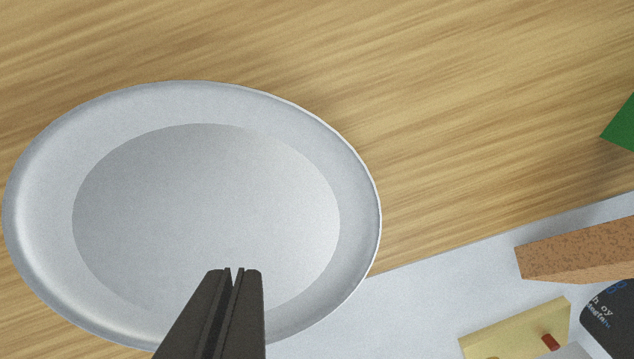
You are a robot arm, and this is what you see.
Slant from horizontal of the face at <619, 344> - 88 degrees
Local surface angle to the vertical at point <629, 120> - 0 degrees
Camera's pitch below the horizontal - 57 degrees
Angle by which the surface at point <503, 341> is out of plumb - 90 degrees
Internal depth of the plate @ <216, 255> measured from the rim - 1.2 centimetres
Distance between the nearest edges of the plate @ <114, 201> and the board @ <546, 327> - 15.7 centimetres
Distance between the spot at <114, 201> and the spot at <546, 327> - 37.9 centimetres
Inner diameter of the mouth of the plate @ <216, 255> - 19.3 centimetres
